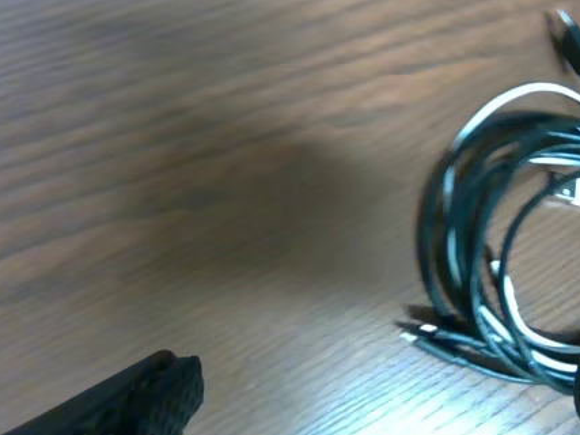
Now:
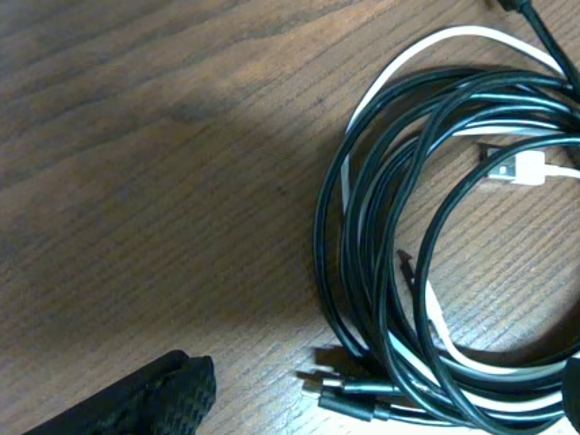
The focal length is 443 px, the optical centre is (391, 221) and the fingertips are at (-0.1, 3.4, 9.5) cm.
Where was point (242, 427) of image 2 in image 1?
[353, 356]
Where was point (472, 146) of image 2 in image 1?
[543, 171]
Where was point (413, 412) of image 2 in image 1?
[487, 364]
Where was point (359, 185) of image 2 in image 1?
[460, 189]
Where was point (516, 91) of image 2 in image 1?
out of view
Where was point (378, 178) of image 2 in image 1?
[474, 185]
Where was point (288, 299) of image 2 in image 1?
[396, 267]
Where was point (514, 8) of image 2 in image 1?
out of view
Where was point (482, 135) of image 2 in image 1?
[552, 164]
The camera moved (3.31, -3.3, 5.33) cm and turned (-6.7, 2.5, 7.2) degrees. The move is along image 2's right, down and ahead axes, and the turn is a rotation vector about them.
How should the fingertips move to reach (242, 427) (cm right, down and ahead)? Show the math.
In image 1: (353, 356)
Lens distortion: small
Corrected for the turn = (353, 356) rotated by (6.7, -2.5, -7.2) degrees = (348, 306)
Parallax in y = 306 - 427 = -121 px
Pixels from centre = 306 - 221 = 85 px
Depth = (focal length · move down - pixels from centre · move ahead) / parallax = (443 · (-3.3) - 85 · 5.33) / (-121) = (-1461.9 - 453.05) / (-121) = -1914.95 / (-121) = 15.8 cm
Right of the camera = (x - centre x) · depth / focal length = (242 - 391) · 15.8 / 443 = -5.3 cm
Down from the camera = (y - centre y) · depth / focal length = (427 - 221) · 15.8 / 443 = 7.3 cm
From the fingertips = (right, down, depth) - fingertips = (-5.3, 7.3, 15.8) - (-0.1, 3.4, 9.5) = (-5.2, 3.9, 6.3) cm
Is that point where the fingertips would close? no
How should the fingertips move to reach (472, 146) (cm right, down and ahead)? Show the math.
In image 1: (543, 171)
Lens distortion: small
Corrected for the turn = (543, 171) rotated by (6.7, -2.5, -7.2) degrees = (514, 101)
Parallax in y = 101 - 146 = -45 px
Pixels from centre = 101 - 221 = -120 px
Depth = (focal length · move down - pixels from centre · move ahead) / parallax = (443 · (-3.3) - (-120) · 5.33) / (-45) = (-1461.9 - (-639.6)) / (-45) = -822.3 / (-45) = 18.3 cm
Right of the camera = (x - centre x) · depth / focal length = (472 - 391) · 18.3 / 443 = 3.3 cm
Down from the camera = (y - centre y) · depth / focal length = (146 - 221) · 18.3 / 443 = -3.1 cm
From the fingertips = (right, down, depth) - fingertips = (3.3, -3.1, 18.3) - (-0.1, 3.4, 9.5) = (3.4, -6.5, 8.8) cm
Is that point where the fingertips would close? no
